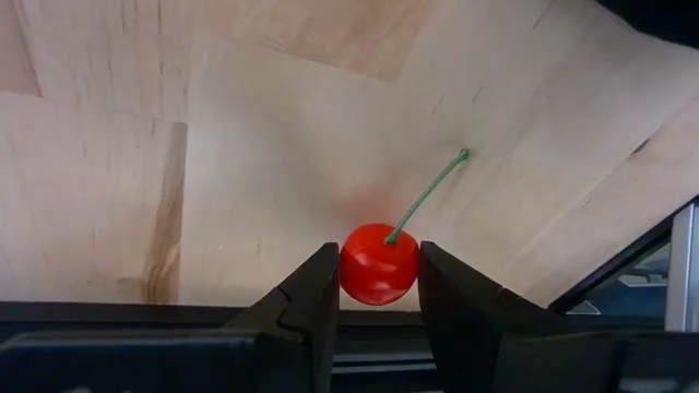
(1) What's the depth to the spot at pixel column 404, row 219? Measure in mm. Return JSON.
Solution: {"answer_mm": 106}
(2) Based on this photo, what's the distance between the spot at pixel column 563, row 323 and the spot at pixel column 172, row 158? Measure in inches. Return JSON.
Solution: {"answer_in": 3.6}
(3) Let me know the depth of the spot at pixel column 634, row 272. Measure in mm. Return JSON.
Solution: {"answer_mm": 177}
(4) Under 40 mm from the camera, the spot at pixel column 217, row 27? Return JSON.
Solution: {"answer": false}
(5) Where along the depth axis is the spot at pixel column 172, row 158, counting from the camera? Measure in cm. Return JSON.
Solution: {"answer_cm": 8.7}
